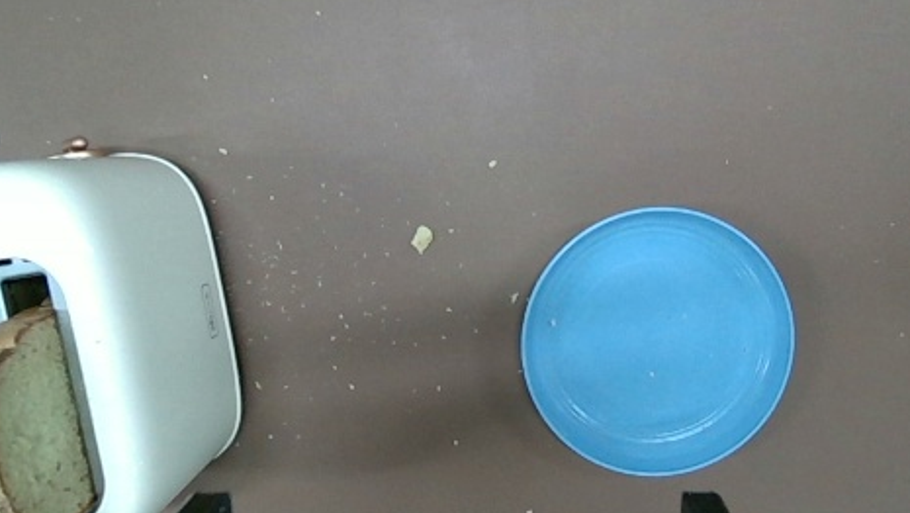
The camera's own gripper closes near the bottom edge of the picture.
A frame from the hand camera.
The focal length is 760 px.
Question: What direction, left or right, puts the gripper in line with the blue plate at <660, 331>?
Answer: right

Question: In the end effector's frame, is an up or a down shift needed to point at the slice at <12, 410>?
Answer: down

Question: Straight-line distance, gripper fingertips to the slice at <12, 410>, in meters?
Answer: 0.293

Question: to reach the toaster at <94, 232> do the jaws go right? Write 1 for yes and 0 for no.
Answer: 0

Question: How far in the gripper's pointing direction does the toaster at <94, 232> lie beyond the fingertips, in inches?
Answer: 9.6

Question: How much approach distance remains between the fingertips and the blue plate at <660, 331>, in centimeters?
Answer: 39.8

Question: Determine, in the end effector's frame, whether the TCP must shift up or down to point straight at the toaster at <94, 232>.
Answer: up

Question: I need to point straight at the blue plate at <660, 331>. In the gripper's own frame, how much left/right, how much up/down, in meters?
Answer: right 0.124, down 0.055

